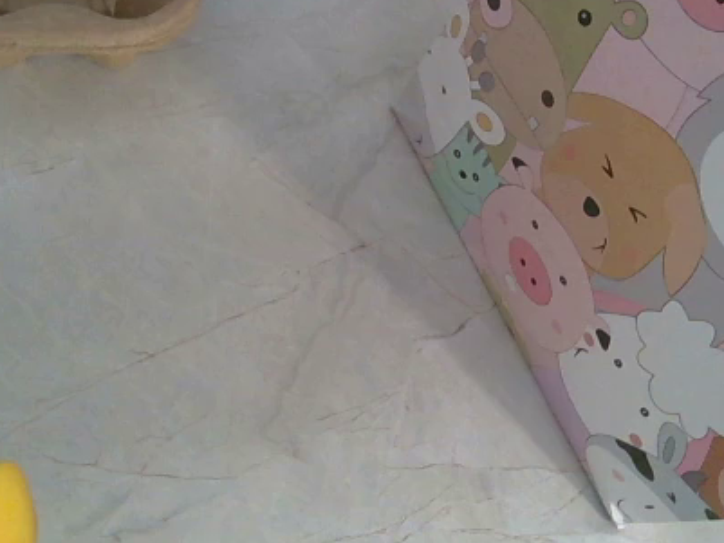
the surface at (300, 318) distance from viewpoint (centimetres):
27.7
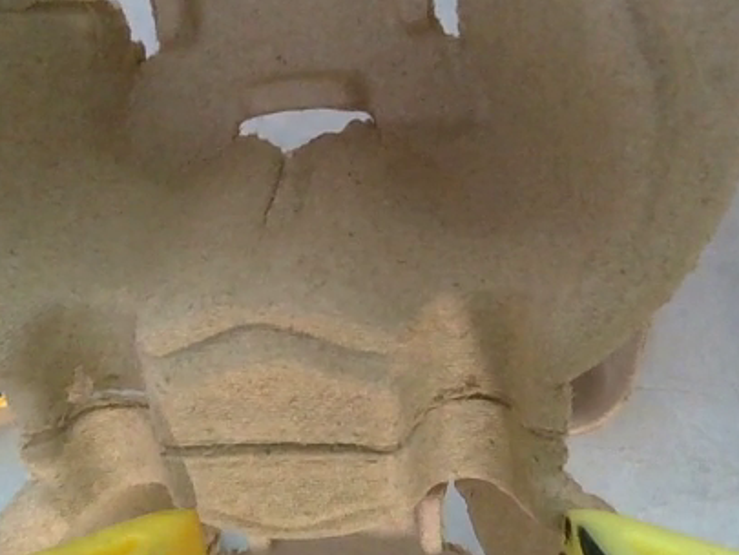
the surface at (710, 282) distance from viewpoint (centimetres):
36.9
